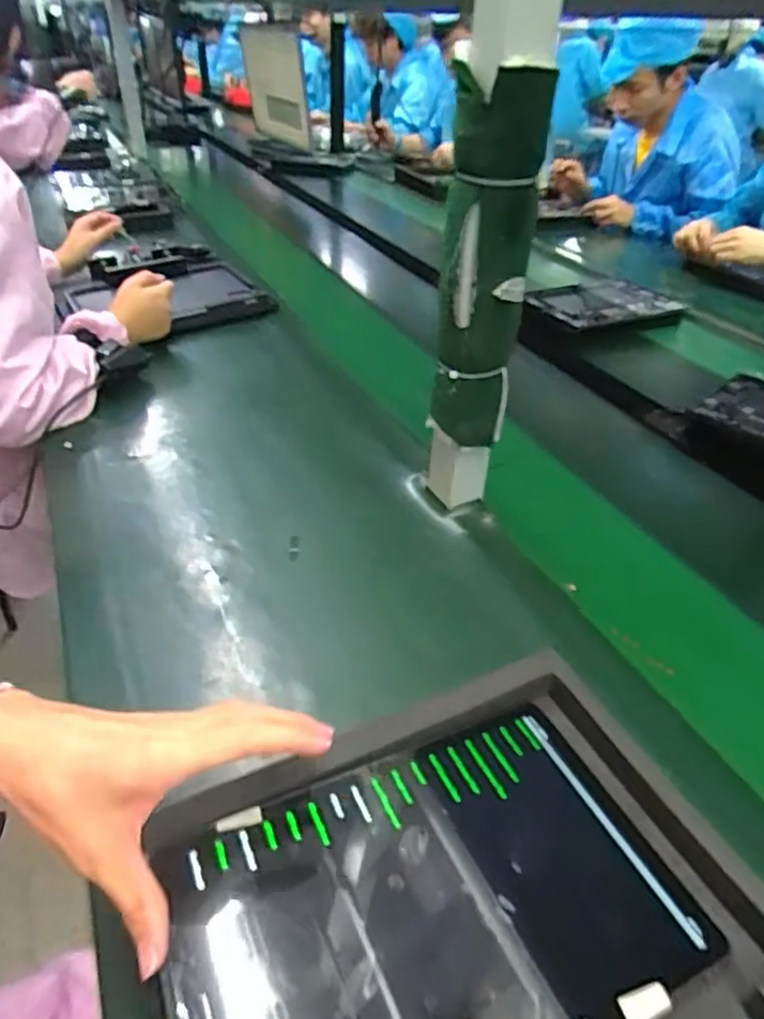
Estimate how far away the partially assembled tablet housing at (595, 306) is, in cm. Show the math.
Edges: (539, 312), (677, 300)
Physical size: about 24.0 cm
Size in the image = sqrt((677 - 539)^2 + (312 - 300)^2) = 139 px
Focal length: about 640 px
Distance = focal length * physical size / size in the image = 640 * 24.0 / 139 = 110.5 cm
